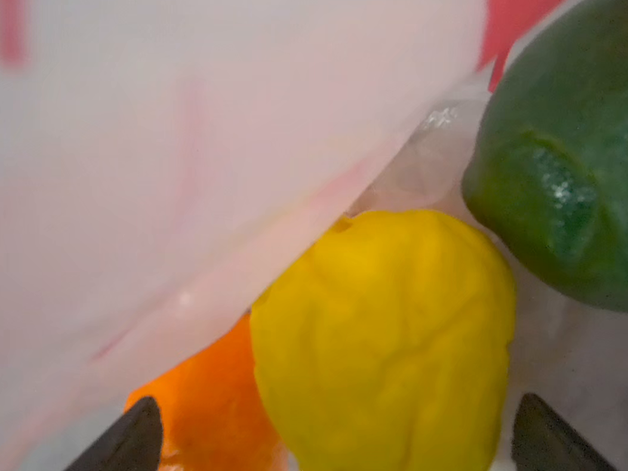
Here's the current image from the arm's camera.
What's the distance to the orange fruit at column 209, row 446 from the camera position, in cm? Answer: 11.7
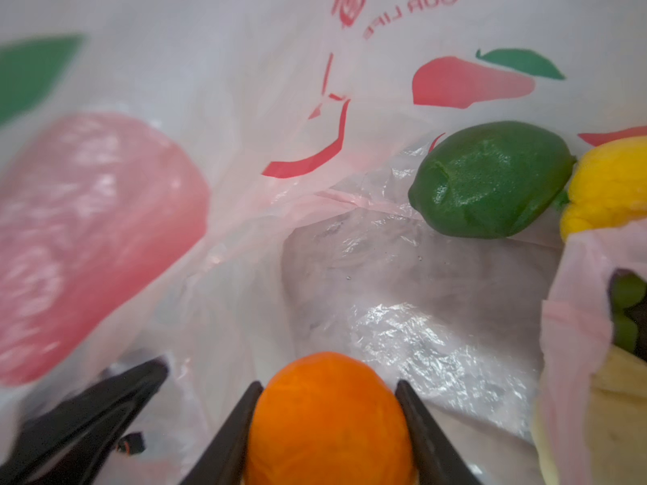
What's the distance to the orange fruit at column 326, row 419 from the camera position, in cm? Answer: 6.9
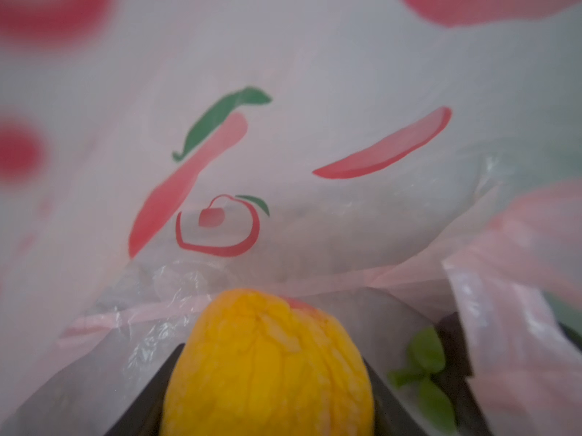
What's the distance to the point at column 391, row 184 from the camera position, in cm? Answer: 17.3
